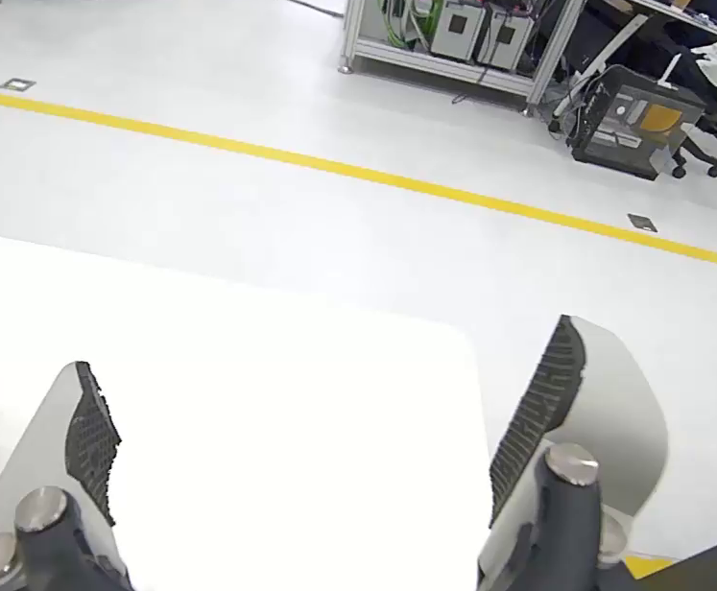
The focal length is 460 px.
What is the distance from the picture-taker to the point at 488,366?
131.6 cm

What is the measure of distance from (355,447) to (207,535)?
11.9cm

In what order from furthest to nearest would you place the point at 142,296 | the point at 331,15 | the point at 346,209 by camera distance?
1. the point at 331,15
2. the point at 346,209
3. the point at 142,296

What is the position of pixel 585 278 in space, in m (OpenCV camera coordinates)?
(0.826, -0.055, 1.730)

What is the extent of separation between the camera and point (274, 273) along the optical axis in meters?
1.428

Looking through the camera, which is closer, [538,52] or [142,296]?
[142,296]

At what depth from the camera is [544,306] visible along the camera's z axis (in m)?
1.563

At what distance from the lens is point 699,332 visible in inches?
64.80

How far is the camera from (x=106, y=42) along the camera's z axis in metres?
2.514

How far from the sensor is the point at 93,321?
1.253 ft

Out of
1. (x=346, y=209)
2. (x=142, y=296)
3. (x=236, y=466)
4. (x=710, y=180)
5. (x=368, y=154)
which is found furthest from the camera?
(x=710, y=180)

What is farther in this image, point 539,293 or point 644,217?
point 644,217

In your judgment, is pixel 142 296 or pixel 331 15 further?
pixel 331 15

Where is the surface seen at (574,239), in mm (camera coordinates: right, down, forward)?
(861, -219, 1906)

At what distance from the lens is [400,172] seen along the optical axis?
2.019 meters

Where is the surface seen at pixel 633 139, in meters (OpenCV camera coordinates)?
(1.403, -0.797, 2.449)

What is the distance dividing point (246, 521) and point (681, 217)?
262.1cm

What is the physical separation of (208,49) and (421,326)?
9.084 feet

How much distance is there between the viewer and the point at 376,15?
8.614 feet

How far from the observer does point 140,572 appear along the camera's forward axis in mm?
253

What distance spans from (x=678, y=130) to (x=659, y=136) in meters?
0.112

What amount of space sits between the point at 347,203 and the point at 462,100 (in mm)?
1412

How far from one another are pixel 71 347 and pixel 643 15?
292.6 cm
